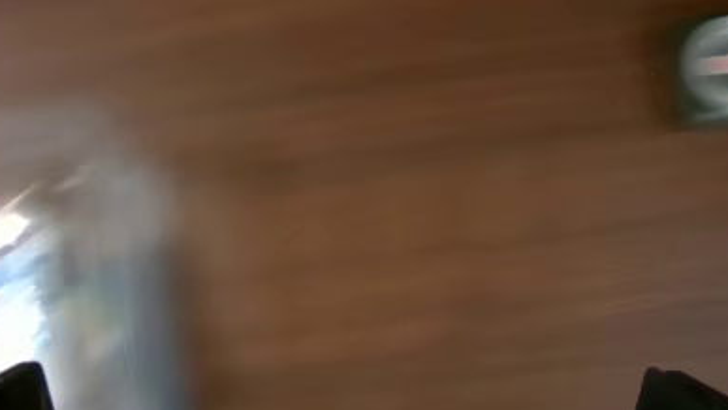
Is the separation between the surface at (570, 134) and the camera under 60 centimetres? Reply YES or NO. YES
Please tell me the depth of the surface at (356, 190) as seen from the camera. around 36.1 centimetres
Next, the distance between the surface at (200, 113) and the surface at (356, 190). around 10.8 centimetres
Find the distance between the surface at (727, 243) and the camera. around 34.4 centimetres
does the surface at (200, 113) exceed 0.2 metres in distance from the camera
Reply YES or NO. YES
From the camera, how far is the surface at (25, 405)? around 8.8 centimetres
